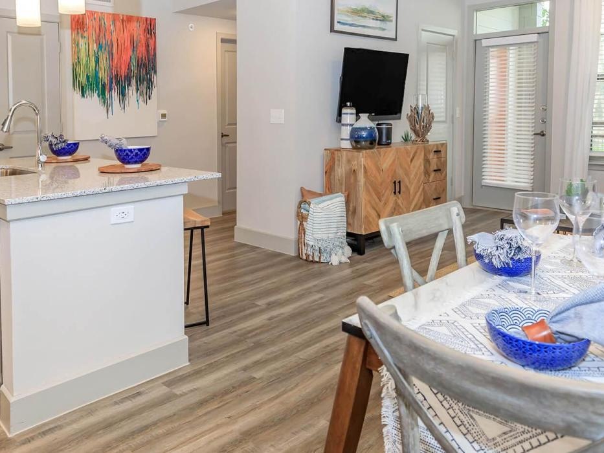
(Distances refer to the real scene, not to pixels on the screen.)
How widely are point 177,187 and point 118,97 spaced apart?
363 centimetres

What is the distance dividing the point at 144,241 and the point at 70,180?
42 centimetres

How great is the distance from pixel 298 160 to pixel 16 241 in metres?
3.10

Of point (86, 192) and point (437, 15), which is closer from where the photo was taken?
point (86, 192)

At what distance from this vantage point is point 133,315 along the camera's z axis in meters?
2.81

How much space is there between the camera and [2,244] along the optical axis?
2448 millimetres

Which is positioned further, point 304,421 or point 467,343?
point 304,421

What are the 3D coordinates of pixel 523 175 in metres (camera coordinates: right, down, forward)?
(2.49, -0.58, 7.30)

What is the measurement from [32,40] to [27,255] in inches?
145

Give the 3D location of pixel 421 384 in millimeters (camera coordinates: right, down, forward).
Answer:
(233, 308, 1269)

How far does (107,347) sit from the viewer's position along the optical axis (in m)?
2.73

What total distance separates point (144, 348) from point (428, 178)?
3.79m

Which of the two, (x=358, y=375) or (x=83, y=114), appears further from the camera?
(x=83, y=114)

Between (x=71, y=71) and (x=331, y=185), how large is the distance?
255 centimetres

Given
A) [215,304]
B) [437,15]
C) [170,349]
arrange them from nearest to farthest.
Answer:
1. [170,349]
2. [215,304]
3. [437,15]

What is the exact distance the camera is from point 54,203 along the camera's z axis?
2.49 meters

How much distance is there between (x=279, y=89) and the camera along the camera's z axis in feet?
17.3

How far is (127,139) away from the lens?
6433 mm

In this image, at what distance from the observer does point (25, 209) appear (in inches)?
94.3

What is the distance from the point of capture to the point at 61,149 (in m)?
3.85

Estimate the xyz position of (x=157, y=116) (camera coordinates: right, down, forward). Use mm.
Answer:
(-1431, -1096, 6526)

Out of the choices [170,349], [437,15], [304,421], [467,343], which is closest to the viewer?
[467,343]

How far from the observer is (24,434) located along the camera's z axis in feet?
7.90
